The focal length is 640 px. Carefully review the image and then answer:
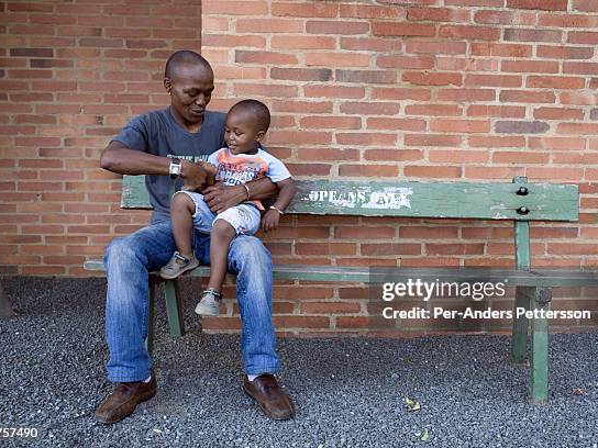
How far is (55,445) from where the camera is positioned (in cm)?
247

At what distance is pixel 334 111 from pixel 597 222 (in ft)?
5.54

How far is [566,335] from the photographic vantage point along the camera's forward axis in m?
3.84

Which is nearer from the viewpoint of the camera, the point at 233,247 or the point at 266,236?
the point at 233,247

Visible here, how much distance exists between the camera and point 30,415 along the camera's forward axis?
2690 millimetres

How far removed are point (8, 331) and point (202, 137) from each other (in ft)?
5.39

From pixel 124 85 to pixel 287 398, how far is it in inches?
120

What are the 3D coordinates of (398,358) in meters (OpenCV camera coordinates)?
(0.54, 0.73, 3.45)

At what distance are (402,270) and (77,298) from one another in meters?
2.42

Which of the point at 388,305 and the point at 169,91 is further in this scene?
the point at 388,305

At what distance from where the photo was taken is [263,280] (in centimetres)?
274

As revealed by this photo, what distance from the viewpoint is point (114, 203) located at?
497 cm

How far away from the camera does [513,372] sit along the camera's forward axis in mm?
3274

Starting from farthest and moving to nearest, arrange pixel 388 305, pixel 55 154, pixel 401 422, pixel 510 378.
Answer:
1. pixel 55 154
2. pixel 388 305
3. pixel 510 378
4. pixel 401 422

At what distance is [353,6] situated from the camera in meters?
3.47

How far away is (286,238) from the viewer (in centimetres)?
365

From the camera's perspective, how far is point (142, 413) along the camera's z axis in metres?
2.72

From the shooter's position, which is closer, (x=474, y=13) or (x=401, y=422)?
(x=401, y=422)

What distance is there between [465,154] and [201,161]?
153 centimetres

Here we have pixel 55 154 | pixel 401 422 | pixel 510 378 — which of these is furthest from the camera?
pixel 55 154

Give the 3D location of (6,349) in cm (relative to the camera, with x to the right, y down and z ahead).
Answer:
(-154, 66, 341)

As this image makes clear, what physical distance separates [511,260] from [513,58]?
1.16 metres

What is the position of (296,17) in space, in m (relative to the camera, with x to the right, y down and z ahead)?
(-0.01, -1.12, 3.45)
